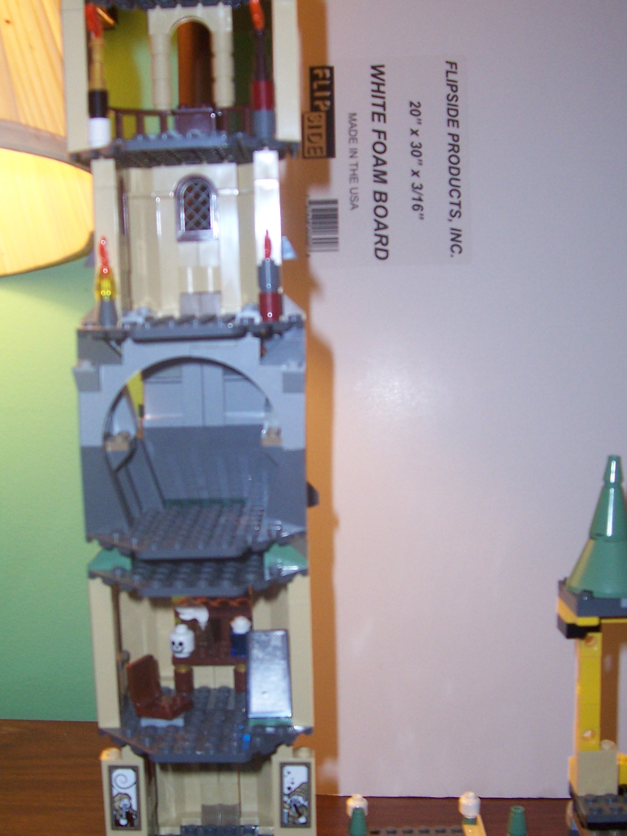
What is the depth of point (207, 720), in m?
0.399
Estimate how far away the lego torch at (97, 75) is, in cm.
35.5
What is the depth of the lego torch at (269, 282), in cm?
36.3
